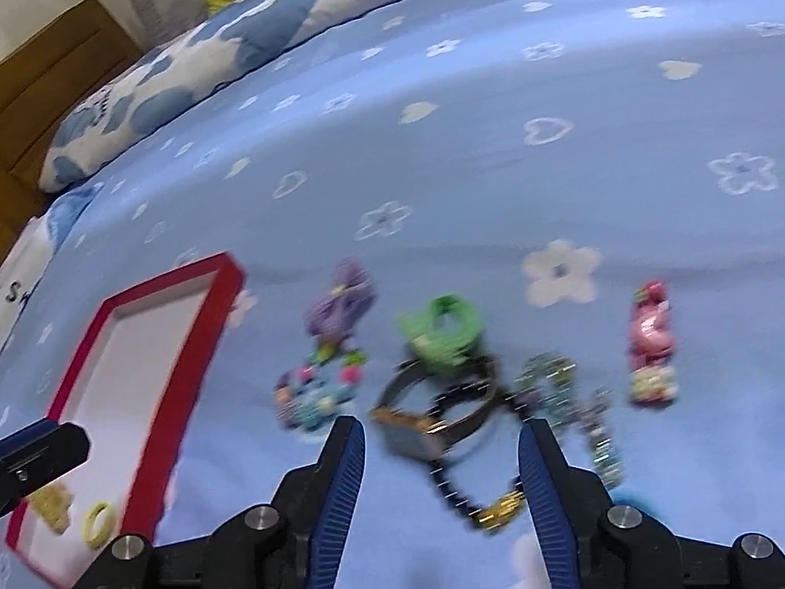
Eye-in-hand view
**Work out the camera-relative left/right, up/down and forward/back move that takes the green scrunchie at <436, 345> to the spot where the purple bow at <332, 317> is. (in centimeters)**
5.9 centimetres to the left, then 1.2 centimetres up, then 3.8 centimetres forward

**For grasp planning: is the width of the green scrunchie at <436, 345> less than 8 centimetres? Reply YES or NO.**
YES

